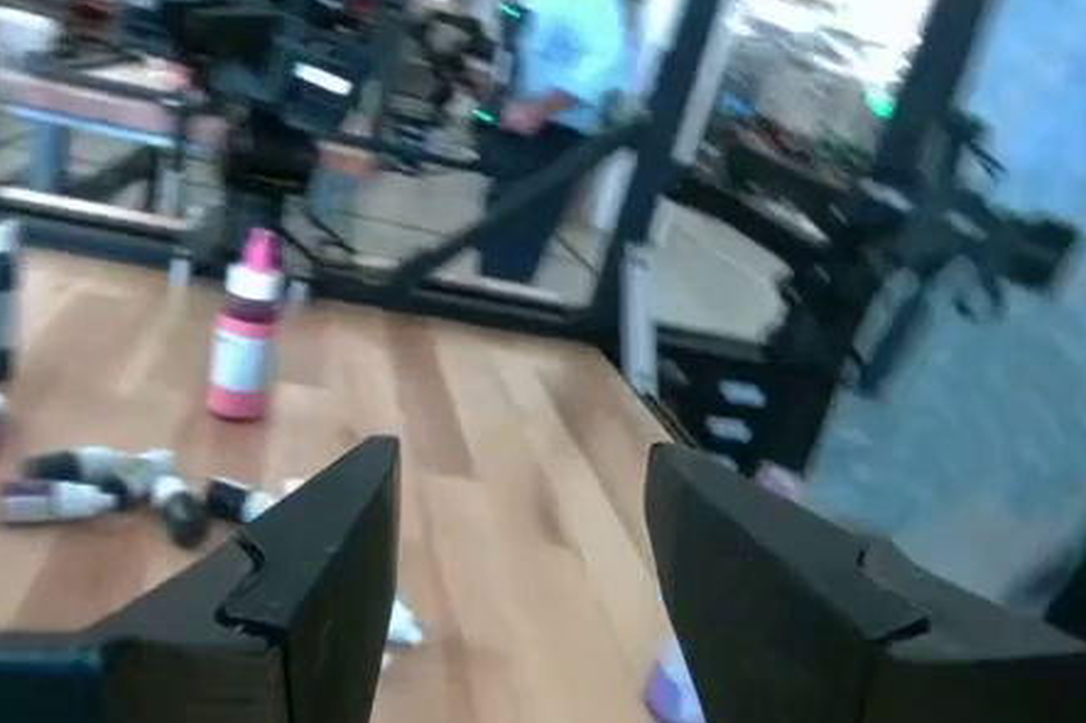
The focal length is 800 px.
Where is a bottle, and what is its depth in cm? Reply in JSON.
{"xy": [246, 324], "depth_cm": 48.6}
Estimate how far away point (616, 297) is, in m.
0.835
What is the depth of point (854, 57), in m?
2.808
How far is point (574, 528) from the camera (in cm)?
48.1
